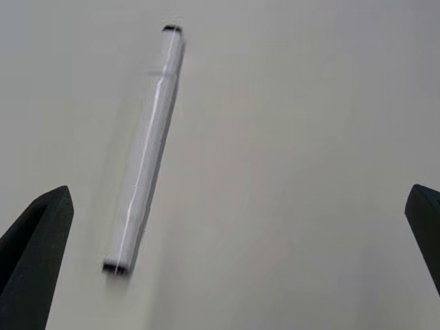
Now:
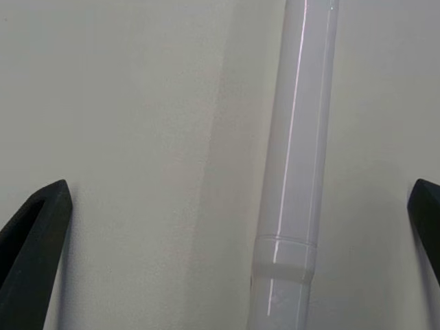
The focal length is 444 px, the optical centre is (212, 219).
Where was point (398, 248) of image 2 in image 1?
[194, 220]
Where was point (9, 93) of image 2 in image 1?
[0, 139]
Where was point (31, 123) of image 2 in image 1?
[10, 155]
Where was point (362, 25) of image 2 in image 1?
[192, 99]
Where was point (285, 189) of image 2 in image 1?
[134, 189]
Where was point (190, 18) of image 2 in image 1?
[99, 96]
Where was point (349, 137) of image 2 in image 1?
[177, 162]
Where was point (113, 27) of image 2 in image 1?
[57, 101]
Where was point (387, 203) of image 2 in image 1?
[191, 197]
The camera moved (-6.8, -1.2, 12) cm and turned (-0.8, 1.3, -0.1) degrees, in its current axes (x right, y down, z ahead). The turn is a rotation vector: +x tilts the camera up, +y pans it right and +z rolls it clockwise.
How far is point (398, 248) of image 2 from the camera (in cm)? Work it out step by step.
Same point in image 1: (194, 220)
Lens distortion: small
Without the rotation = (194, 220) rotated by (0.8, -1.3, 0.1) degrees = (184, 214)
Shift in x = 184 - 398 = -214 px
Pixels from centre = 184 - 212 = -28 px
Depth = (focal length · move right - pixels from centre · move ahead) / shift = (444 · (-6.8) - (-28) · 12) / (-214) = (-3019.2 - (-336)) / (-214) = -2683.2 / (-214) = 12.5 cm
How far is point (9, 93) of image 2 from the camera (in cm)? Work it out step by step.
Same point in image 1: (0, 139)
Lens distortion: small
Without the rotation = (0, 139) rotated by (0.8, -1.3, 0.1) degrees = (-13, 131)
Shift in y = 131 - 93 = 38 px
Pixels from centre = 131 - 219 = -88 px
Depth = (focal length · move down - pixels from centre · move ahead) / shift = (444 · (-1.2) - (-88) · 12) / 38 = (-532.8 - (-1056)) / 38 = 523.2 / 38 = 13.8 cm
